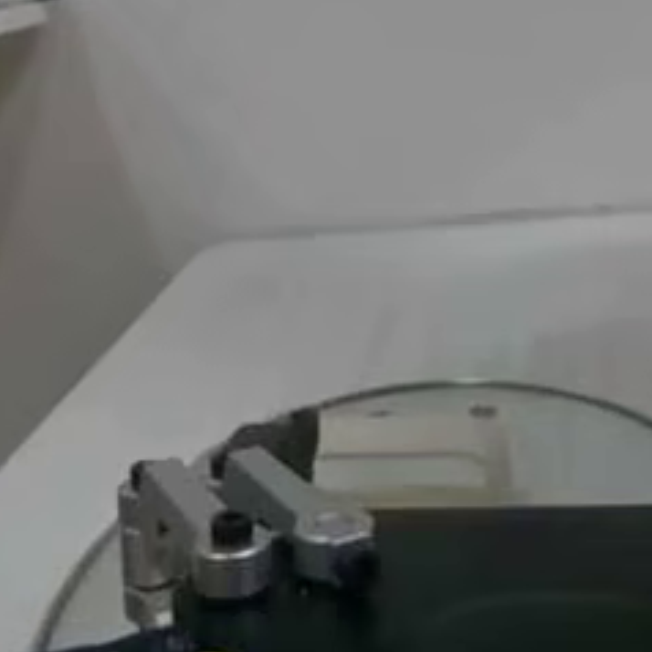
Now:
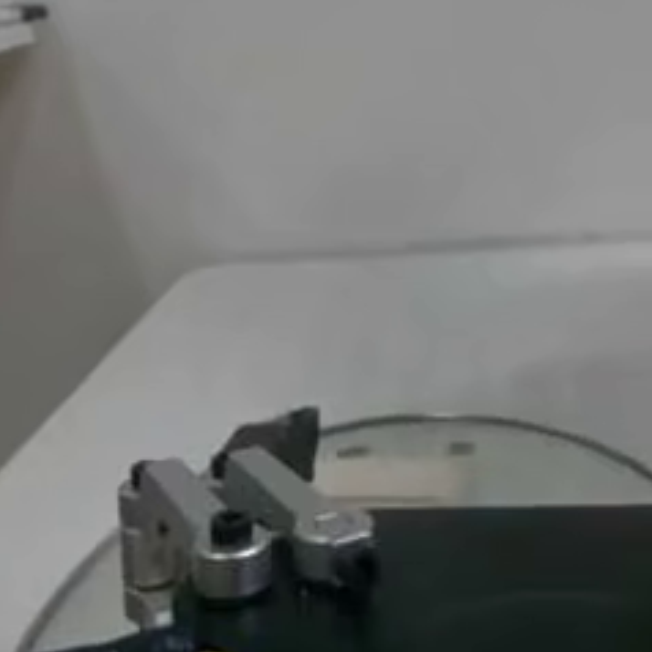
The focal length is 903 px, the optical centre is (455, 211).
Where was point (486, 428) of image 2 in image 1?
[508, 393]
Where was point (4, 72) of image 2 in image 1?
[17, 51]
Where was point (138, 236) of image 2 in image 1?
[153, 214]
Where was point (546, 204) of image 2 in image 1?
[561, 175]
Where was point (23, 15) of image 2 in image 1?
out of view
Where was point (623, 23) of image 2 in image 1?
out of view
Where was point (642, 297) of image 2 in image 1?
out of view
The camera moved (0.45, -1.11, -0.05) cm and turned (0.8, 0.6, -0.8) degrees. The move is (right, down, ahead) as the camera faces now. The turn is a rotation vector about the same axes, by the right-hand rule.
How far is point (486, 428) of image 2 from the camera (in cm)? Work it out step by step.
Match in image 1: (508, 393)
Lens distortion: small
With the camera's turn undone = (508, 393) rotated by (-0.8, -0.6, 0.8) degrees = (496, 407)
Parallax in y = 407 − 428 = -21 px
Pixels from centre = 407 − 211 = 196 px
Depth = (focal length × move down − pixels from centre × move ahead) / parallax = (903 × (-1.11) − 196 × (-0.05)) / (-21) = (-1002.33 − (-9.8)) / (-21) = -992.53 / (-21) = 47.3 cm
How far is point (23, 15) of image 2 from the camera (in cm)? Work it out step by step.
Match in image 1: out of view, so can't triangulate
Depth ≈ 68.4 cm
